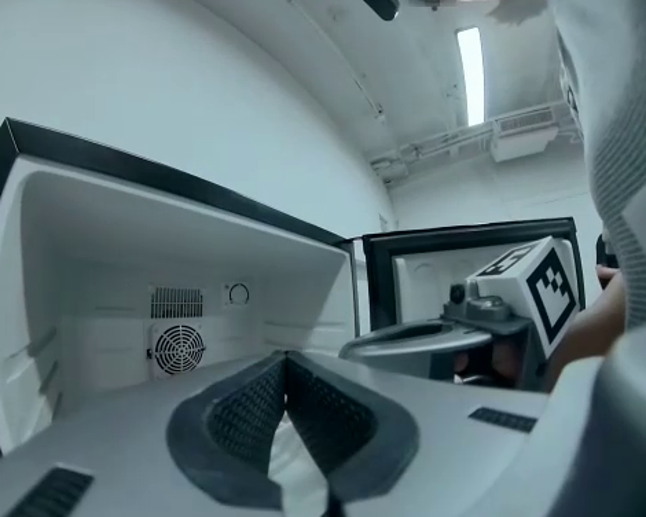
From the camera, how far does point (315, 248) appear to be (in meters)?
0.264

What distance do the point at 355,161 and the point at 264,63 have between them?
1637mm

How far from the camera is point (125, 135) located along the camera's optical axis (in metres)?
0.485

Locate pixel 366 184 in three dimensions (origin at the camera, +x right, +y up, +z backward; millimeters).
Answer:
(624, 1018, -2817)

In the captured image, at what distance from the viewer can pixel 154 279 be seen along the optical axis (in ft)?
0.821

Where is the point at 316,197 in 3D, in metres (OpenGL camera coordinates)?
(-0.043, 0.503, -1.664)

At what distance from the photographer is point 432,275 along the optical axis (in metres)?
0.308

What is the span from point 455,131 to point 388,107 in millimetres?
1256

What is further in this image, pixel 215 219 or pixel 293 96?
pixel 293 96

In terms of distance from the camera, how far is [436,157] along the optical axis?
3390 mm

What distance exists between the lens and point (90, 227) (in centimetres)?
9.8

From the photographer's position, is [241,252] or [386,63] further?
[386,63]

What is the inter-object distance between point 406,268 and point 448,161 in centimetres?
427.8

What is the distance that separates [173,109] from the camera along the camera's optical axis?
666mm

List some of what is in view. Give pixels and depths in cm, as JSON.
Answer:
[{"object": "round fan grille", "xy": [179, 348], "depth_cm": 26.4}]

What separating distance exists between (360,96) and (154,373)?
2.936 m

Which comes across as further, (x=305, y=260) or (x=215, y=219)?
(x=305, y=260)

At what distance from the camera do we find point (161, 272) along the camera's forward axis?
26.2 cm
